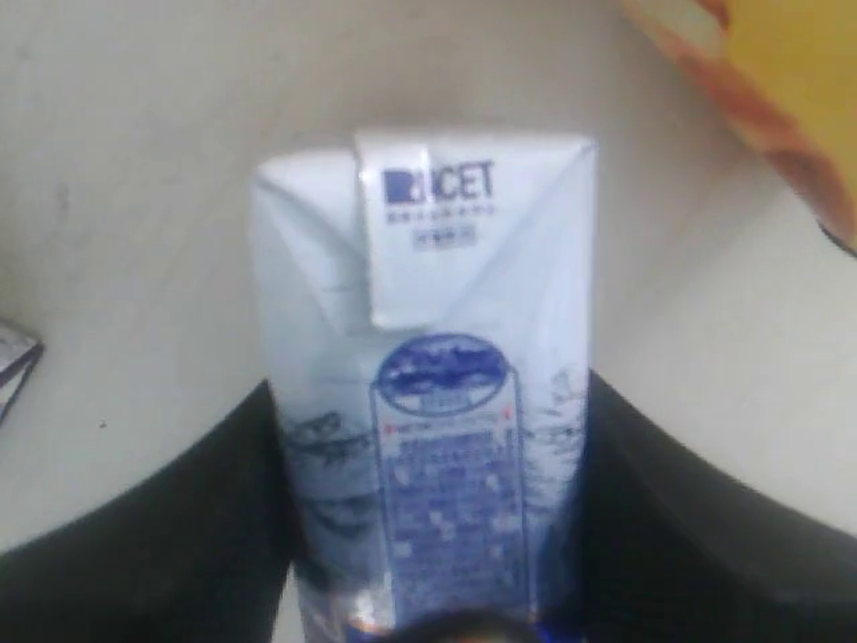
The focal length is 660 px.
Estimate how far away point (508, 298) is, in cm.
7.7
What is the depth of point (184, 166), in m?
0.120
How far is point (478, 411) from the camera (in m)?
0.080
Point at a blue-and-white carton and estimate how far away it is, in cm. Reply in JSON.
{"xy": [423, 257], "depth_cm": 7.3}
